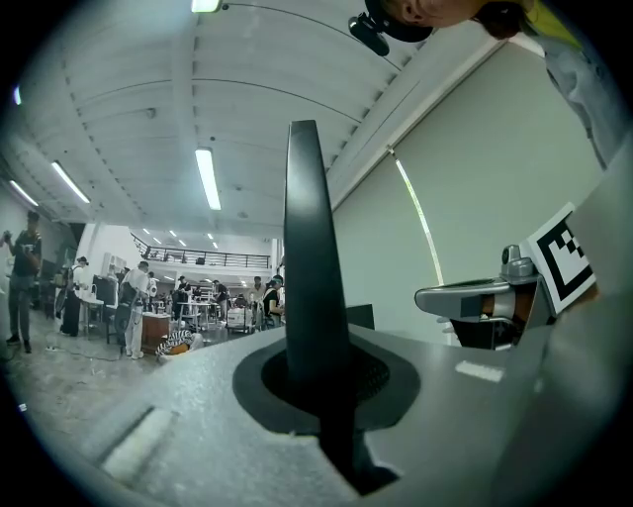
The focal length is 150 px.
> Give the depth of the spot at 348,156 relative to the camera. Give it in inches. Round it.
Roughly 68 inches from the viewpoint.
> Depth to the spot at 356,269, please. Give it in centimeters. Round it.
Looks like 192 centimeters.
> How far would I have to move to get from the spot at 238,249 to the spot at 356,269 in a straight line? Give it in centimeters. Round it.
Close to 402 centimeters.
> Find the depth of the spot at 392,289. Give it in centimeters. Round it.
Roughly 138 centimeters from the viewpoint.
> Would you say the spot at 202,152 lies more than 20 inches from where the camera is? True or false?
True
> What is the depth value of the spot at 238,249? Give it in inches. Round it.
178 inches from the camera.
